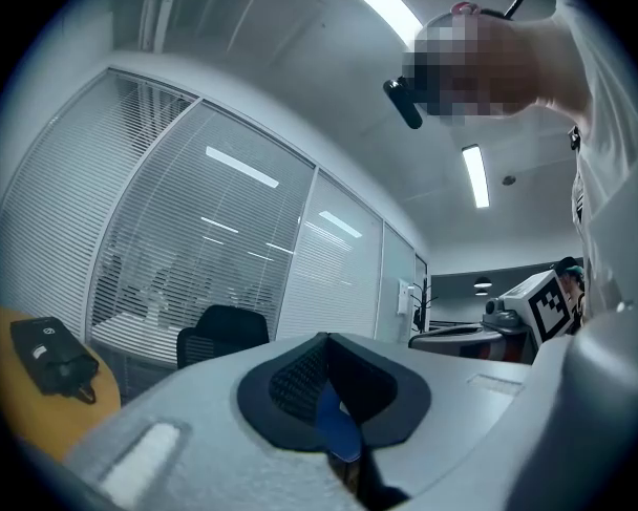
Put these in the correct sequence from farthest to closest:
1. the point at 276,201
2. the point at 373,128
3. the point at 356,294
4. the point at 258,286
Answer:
1. the point at 373,128
2. the point at 356,294
3. the point at 276,201
4. the point at 258,286

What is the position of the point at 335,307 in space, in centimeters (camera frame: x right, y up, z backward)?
(13.4, -43.6, -126.6)

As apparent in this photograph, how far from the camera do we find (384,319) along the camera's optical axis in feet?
5.541

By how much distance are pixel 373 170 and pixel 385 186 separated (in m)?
0.340

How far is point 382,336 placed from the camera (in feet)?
5.355

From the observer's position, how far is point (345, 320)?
131.6cm

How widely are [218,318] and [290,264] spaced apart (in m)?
0.554

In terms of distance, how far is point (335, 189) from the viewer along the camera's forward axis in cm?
147.4

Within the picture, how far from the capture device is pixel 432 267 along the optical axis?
3066 mm

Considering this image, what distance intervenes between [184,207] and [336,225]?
3.742 ft

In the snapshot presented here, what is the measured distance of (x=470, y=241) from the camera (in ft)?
8.688

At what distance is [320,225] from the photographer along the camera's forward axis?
129.4cm

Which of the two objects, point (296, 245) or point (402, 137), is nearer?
point (296, 245)

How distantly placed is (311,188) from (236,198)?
61.4 cm

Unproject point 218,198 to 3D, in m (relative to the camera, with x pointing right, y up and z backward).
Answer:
(-0.606, 0.345, -0.845)

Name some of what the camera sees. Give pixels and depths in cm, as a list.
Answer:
- black chair (222, 333): 67.6 cm

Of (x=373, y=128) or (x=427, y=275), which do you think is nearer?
(x=373, y=128)

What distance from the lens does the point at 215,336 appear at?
0.655 m
